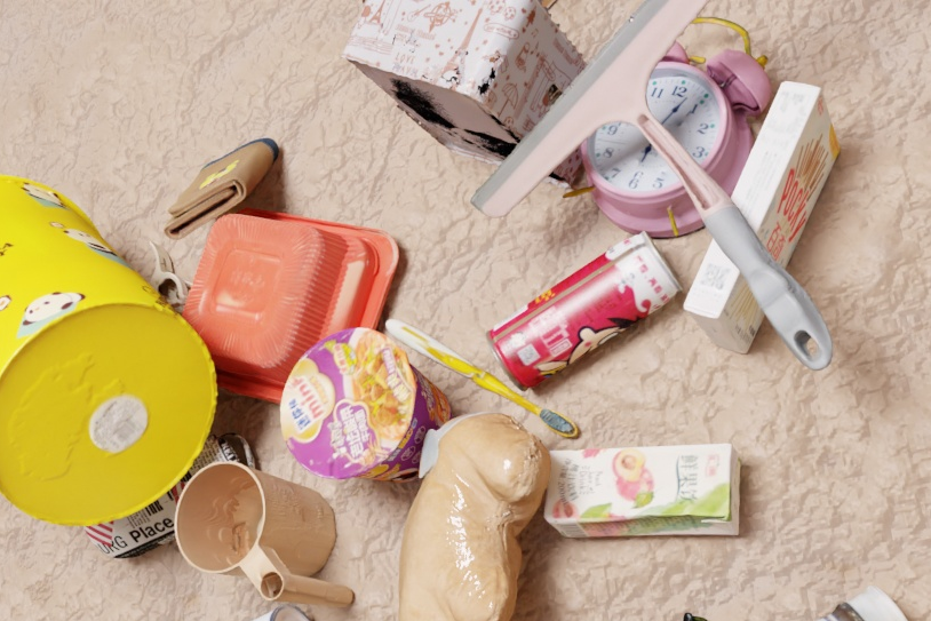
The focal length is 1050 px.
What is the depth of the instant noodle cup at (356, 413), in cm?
78.5
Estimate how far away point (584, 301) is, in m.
0.720
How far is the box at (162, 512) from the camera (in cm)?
88.4
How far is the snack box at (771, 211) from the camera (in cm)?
68.0
